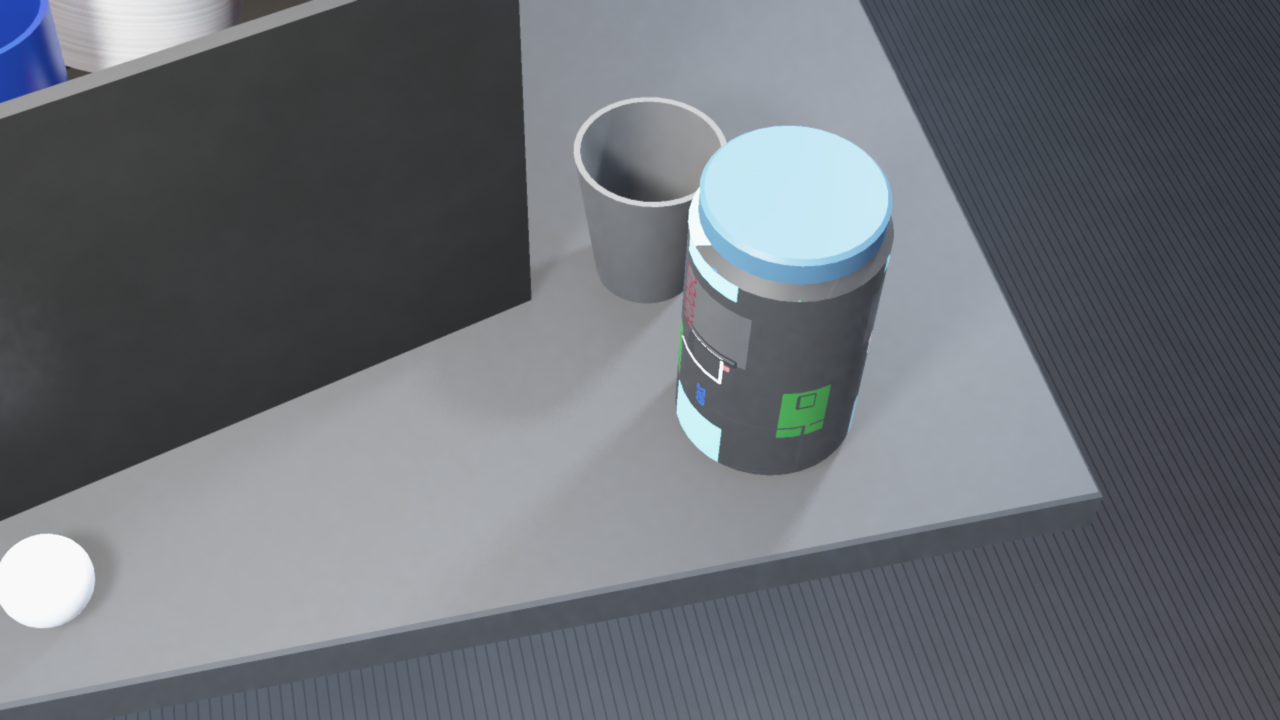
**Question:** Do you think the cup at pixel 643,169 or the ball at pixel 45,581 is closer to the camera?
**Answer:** the ball

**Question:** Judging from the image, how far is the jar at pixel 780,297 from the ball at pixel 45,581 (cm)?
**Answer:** about 32.7 cm

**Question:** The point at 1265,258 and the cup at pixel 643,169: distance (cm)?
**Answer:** about 139.5 cm

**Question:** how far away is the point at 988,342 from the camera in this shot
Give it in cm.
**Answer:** about 79.4 cm

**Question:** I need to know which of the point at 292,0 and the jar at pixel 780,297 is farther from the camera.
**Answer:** the point at 292,0

